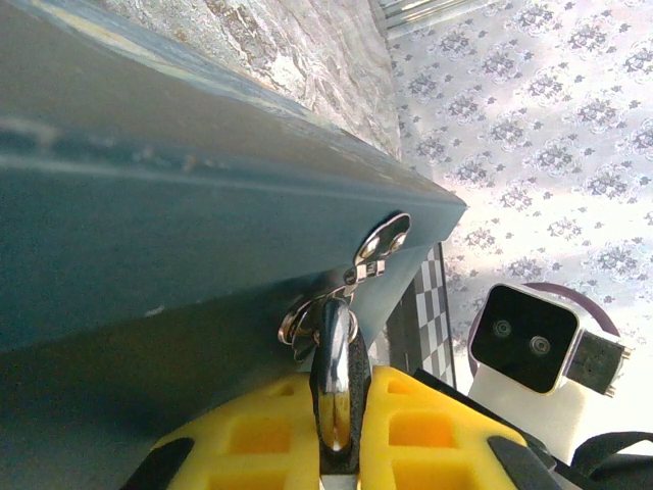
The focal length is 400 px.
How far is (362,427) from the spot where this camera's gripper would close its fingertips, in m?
0.023

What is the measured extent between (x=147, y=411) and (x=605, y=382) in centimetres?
18.9

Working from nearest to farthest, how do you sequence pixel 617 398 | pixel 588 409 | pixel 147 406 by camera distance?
pixel 147 406 < pixel 588 409 < pixel 617 398

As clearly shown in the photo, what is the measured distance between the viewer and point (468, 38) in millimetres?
691

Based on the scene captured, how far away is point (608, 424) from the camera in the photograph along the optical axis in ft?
2.019

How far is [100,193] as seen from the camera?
0.121ft

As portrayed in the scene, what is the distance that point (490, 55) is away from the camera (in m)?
0.677

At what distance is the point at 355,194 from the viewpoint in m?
0.073

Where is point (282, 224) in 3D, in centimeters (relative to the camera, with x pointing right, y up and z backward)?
(-0.7, 0.3, -6.0)

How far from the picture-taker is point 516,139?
663 mm

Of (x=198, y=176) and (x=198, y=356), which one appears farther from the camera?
(x=198, y=356)

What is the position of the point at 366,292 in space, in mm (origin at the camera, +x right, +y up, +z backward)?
(10, -14, -118)

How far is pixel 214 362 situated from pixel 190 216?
0.037 meters

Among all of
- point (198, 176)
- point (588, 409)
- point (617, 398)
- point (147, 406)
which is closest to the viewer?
point (198, 176)

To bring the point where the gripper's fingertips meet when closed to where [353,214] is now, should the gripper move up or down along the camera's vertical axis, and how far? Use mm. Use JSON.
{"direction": "up", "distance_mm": 41}

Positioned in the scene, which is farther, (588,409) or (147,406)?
(588,409)

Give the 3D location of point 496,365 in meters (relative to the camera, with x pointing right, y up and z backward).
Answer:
(0.080, -0.059, -0.194)

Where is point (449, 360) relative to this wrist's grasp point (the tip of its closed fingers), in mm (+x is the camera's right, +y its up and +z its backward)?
(176, -139, -509)

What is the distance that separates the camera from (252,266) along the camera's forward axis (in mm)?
61

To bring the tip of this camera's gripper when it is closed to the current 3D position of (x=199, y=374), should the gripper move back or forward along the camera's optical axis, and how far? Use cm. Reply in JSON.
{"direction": "back", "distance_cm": 2.2}

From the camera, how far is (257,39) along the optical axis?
30.8 cm

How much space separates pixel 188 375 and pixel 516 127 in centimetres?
71.6

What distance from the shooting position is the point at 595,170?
61.6 cm

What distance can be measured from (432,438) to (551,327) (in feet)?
0.451

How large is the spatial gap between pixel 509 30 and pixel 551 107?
0.494 ft

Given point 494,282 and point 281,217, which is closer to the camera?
point 281,217

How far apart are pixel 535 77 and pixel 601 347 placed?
60.9cm
